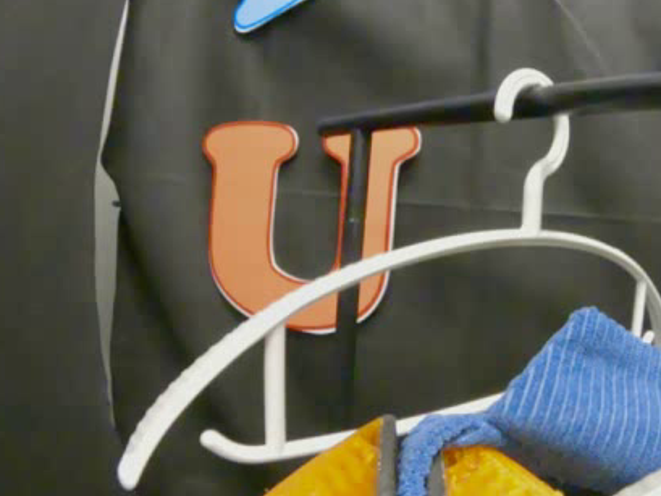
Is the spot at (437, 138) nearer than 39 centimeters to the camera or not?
no
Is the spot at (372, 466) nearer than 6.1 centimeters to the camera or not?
no
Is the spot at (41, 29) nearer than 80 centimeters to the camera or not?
yes
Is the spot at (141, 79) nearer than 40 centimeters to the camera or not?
no
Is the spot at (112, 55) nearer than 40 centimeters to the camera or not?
no
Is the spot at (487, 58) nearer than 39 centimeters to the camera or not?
no
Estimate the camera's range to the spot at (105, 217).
~71.4 centimeters
